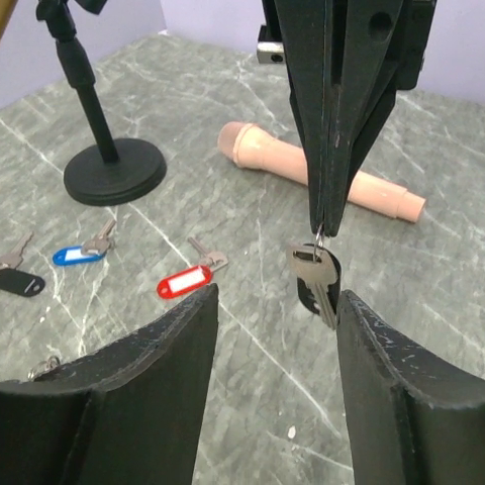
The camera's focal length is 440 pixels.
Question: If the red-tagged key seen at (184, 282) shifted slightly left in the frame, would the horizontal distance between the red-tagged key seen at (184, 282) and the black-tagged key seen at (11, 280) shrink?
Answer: yes

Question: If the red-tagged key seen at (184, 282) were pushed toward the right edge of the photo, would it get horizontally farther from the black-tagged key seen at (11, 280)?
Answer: yes

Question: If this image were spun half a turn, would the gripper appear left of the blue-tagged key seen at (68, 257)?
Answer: yes

